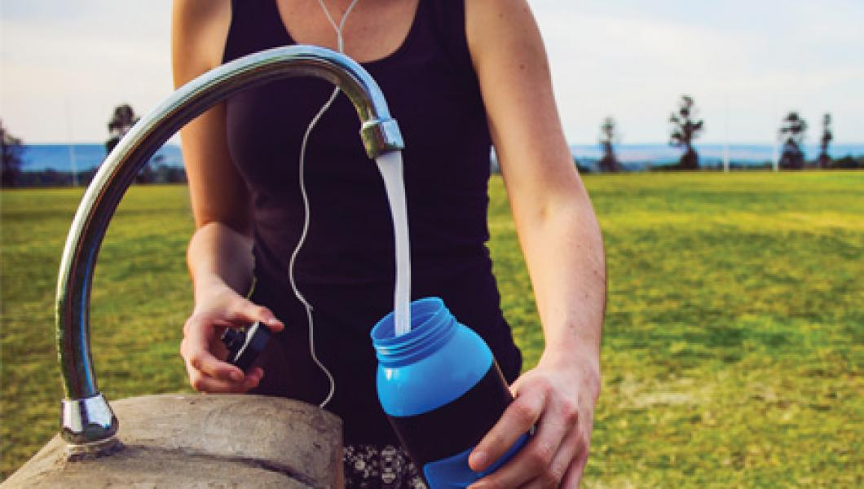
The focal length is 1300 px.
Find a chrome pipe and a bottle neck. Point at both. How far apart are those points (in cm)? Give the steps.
Chrome pipe: at (121, 174), depth ≈ 84.7 cm
Bottle neck: at (416, 339), depth ≈ 81.0 cm
Difference in the image plane ≈ 21.9 cm
Depth difference = 84.7 − 81.0 = 3.7 cm
Straight-line distance = √(difference in the image plane² + depth difference²) = √(21.9² + 3.7²) = 22.2 cm
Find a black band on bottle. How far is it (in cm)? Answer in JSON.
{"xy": [455, 420], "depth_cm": 81.1}
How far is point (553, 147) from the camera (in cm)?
107.8
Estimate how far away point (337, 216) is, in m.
1.137
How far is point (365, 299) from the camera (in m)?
1.150
